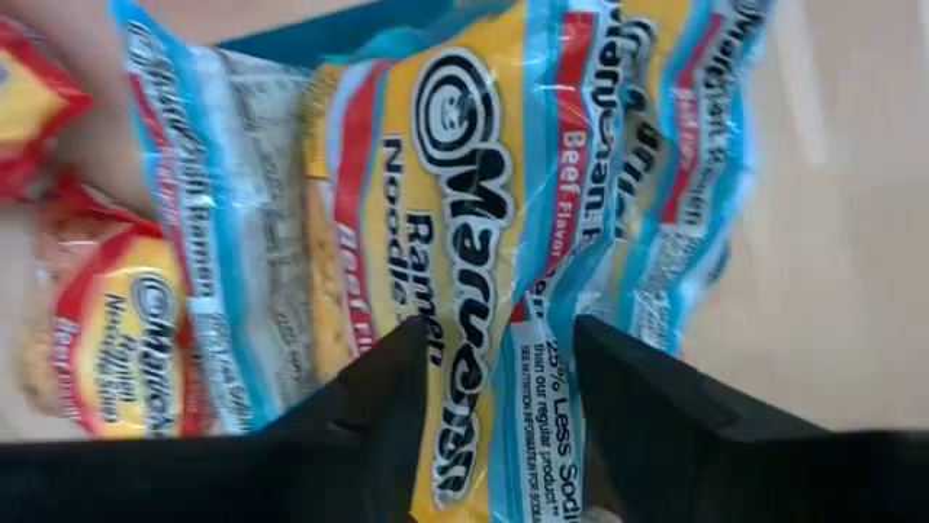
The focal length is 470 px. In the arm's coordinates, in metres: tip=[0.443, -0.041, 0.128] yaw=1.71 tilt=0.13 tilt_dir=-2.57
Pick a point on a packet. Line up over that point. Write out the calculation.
Packet: at (214, 95)
Where the gripper would land: (508, 334)
Offset right in the image ~ -0.079 m
Offset up in the image ~ 0.056 m
Image right, in the arm's axes = (cos(yaw), sin(yaw)) = (cos(1.71), sin(1.71)) = (-0.139, 0.990)
Image up, in the arm's axes = (-sin(yaw), cos(yaw)) = (-0.990, -0.139)
Move = offset right * image right + offset up * image up = -0.079 * (-0.139, 0.990) + 0.056 * (-0.990, -0.139) = (-0.044, -0.086) m
Target = tip + move = (0.443, -0.041) + (-0.044, -0.086) = (0.399, -0.127) m
Length of the move = sqrt((-0.044)**2 + (-0.086)**2) = 0.097 m
Already lined up (within 0.02 m)? 0.097 >= 0.02, so no
